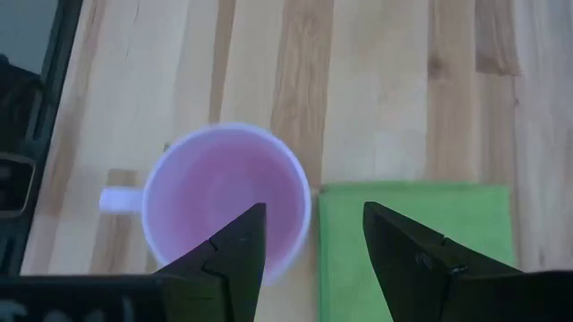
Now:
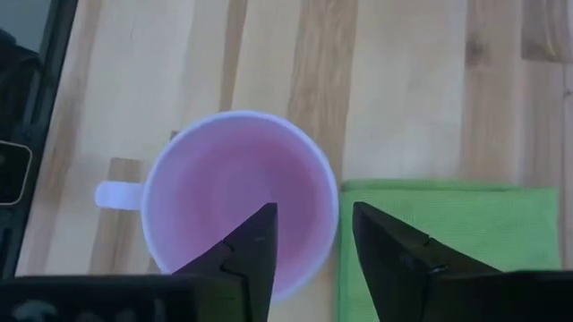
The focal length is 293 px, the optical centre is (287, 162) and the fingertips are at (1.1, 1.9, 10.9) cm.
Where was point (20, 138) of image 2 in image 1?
[23, 153]
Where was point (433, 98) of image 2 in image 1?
[401, 109]
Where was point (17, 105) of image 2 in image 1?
[21, 123]
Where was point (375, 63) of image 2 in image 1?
[348, 78]
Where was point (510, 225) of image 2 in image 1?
[471, 219]
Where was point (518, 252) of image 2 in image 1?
[478, 243]
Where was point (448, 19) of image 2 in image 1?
[411, 38]
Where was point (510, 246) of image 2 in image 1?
[472, 237]
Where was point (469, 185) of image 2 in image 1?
[436, 184]
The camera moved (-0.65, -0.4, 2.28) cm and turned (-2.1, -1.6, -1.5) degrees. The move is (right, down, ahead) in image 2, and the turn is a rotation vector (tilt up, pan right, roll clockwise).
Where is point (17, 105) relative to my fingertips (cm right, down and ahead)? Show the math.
Same point in image 1: (21, 123)
Lens distortion: small
Without the rotation = (21, 123) rotated by (2.1, 1.6, 1.5) degrees = (35, 106)
Shift in x = 35 - 17 = 18 px
Pixels from centre = 35 - 287 = -252 px
Depth = (focal length · move right - pixels from centre · move ahead) / shift = (293 · (-0.65) - (-252) · 2.28) / 18 = (-190.45 - (-574.56)) / 18 = 384.11 / 18 = 21.3 cm
Right of the camera ≈ -19.9 cm
Down from the camera ≈ -4.2 cm
Offset = (right, down, depth) - fingertips = (-19.9, -4.2, 21.3) - (1.1, 1.9, 10.9) = (-21.0, -6.1, 10.4) cm
Is that point where the fingertips would close? no
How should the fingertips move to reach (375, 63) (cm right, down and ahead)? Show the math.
Same point in image 1: (348, 78)
Lens distortion: small
Without the rotation = (348, 78) rotated by (2.1, 1.6, 1.5) degrees = (360, 67)
Shift in x = 360 - 375 = -15 px
Pixels from centre = 360 - 287 = 73 px
Depth = (focal length · move right - pixels from centre · move ahead) / shift = (293 · (-0.65) - 73 · 2.28) / (-15) = (-190.45 - 166.44) / (-15) = -356.89 / (-15) = 23.8 cm
Right of the camera = (x - centre x) · depth / focal length = (375 - 287) · 23.8 / 293 = 7.1 cm
Down from the camera = (y - centre y) · depth / focal length = (63 - 162) · 23.8 / 293 = -8.0 cm
Offset = (right, down, depth) - fingertips = (7.1, -8.0, 23.8) - (1.1, 1.9, 10.9) = (6.0, -9.9, 12.9) cm
Is that point where the fingertips would close? no
